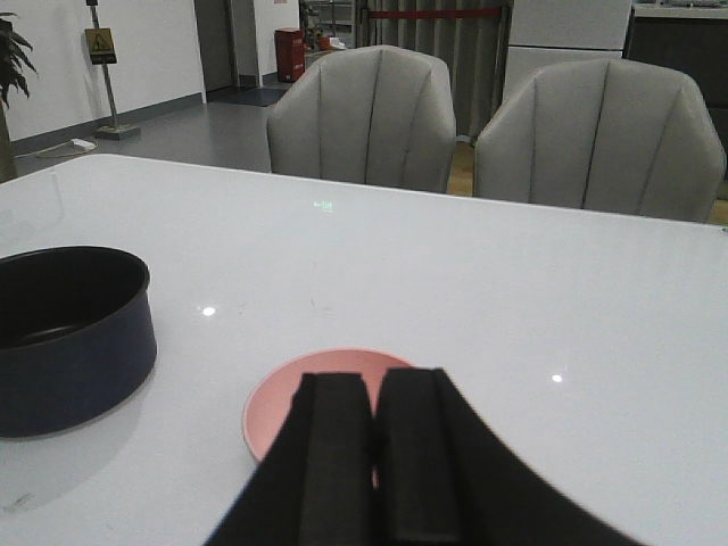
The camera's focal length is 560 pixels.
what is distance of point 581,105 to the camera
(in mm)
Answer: Roughly 1227 mm
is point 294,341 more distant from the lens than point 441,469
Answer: Yes
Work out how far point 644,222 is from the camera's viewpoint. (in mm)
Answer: Roughly 816 mm
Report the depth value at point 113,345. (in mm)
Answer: Roughly 431 mm
